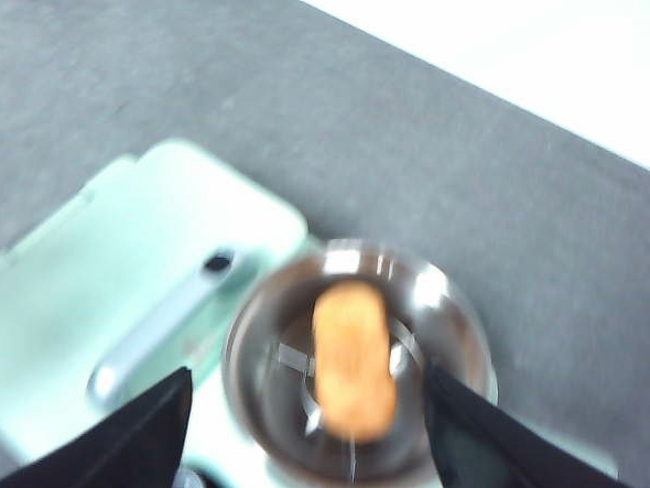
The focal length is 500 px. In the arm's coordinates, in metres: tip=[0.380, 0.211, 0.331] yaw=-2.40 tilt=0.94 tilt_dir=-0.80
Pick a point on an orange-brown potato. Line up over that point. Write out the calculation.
Orange-brown potato: pixel (355, 386)
Spot straight below the gripper: (316, 485)
Error right in the picture ≈ 0.023 m
Error up in the picture ≈ 0.052 m
Picture right, in the arm's axes = (cos(yaw), sin(yaw)) = (cos(-2.40), sin(-2.40)) = (-0.737, -0.675)
Picture up, in the arm's axes = (-sin(yaw), cos(yaw)) = (0.675, -0.737)
Move = error right * picture right + error up * picture up = 0.023 * (-0.737, -0.675) + 0.052 * (0.675, -0.737) = (0.018, -0.054) m
New position = tip + move = (0.380, 0.211) + (0.018, -0.054) = (0.398, 0.157) m
Length of the move = sqrt(0.018^2 + (-0.054)^2) = 0.057 m
Lined up before moving (within 0.02 m)? 0.057 >= 0.02, so no
